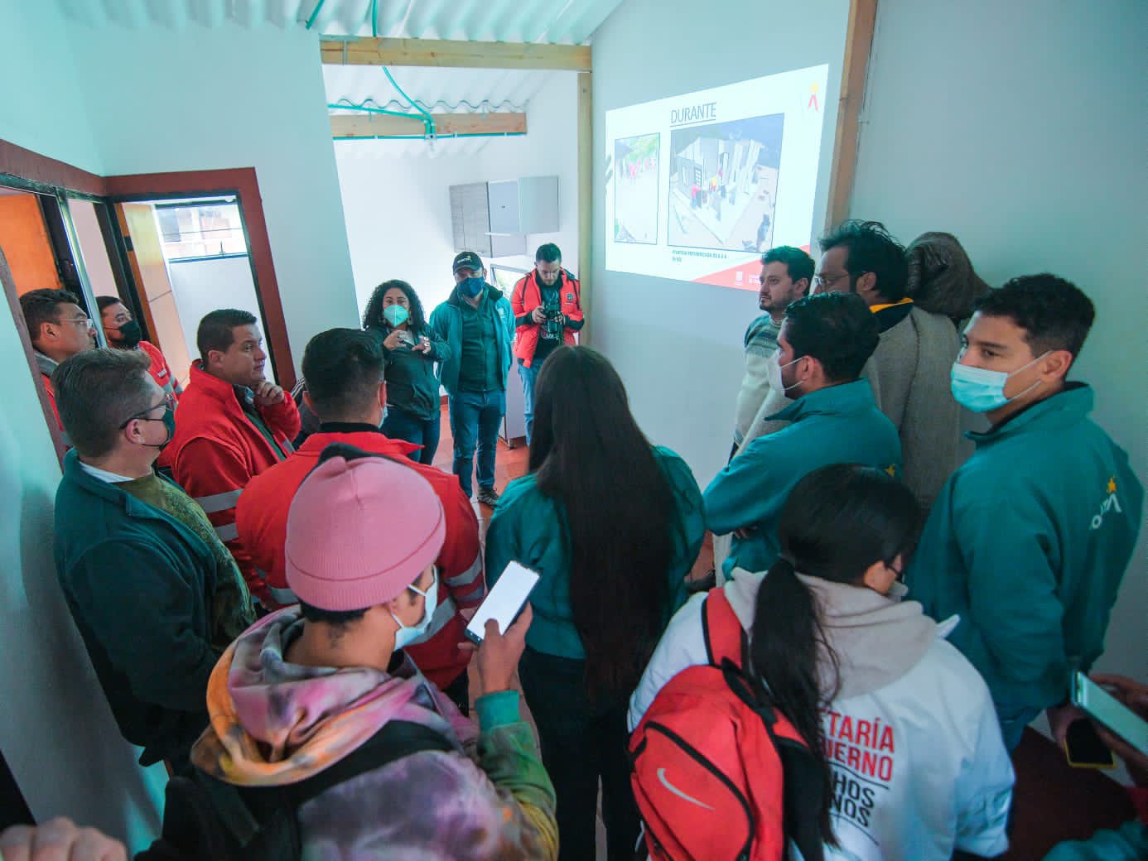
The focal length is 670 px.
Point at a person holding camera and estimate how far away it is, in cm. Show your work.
Pixel: (542, 318)
Opposite edges: (526, 442), (556, 247)
Apparent span = √((556 - 526)² + (442 - 247)²) = 197 px
Actual span ≈ 123.9 cm
Distance from the camera = focal length × actual span / apparent span = 670 × 123.9 / 197 = 421.4 cm
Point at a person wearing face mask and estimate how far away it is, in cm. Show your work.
Pixel: (139, 555)
Opposite edges: (98, 349), (180, 766)
Apparent span = √((180 - 98)² + (766 - 349)²) = 425 px
Actual span ≈ 94.7 cm
Distance from the camera = focal length × actual span / apparent span = 670 × 94.7 / 425 = 149.3 cm
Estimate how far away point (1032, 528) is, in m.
1.486
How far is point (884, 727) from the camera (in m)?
1.180
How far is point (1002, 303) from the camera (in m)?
1.644
